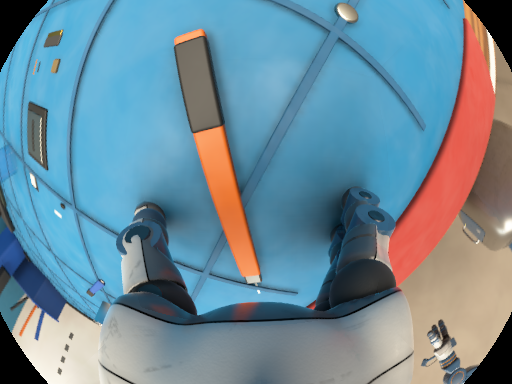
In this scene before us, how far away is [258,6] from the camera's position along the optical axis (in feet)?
0.167

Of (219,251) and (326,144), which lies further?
(219,251)

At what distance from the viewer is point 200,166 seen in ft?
0.302

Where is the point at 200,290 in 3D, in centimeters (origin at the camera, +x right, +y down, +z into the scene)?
(-5.8, 10.3, 15.2)

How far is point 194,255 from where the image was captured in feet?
0.411

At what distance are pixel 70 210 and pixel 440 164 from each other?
368 millimetres

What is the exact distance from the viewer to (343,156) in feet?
0.305

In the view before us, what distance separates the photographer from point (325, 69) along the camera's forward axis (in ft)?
0.227

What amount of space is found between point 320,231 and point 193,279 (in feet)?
0.405

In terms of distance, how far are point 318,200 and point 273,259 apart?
0.061 meters

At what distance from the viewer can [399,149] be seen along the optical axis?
0.297 ft

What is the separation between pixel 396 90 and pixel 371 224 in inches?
3.52

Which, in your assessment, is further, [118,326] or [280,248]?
[280,248]

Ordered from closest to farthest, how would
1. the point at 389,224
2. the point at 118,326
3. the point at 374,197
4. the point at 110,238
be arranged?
the point at 118,326
the point at 389,224
the point at 374,197
the point at 110,238

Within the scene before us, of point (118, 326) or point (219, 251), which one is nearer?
point (118, 326)

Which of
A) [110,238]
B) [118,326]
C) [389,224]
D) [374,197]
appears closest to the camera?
[118,326]

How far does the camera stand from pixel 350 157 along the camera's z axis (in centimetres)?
9.3

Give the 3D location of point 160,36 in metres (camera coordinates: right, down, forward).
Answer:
(-0.052, -0.085, 0.055)

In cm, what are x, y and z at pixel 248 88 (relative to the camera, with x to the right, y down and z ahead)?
(-0.4, -5.2, 7.4)

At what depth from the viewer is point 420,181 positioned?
0.104m

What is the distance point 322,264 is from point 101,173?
0.199m

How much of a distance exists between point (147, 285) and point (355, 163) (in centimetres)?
12.5

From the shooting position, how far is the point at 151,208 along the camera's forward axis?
97mm
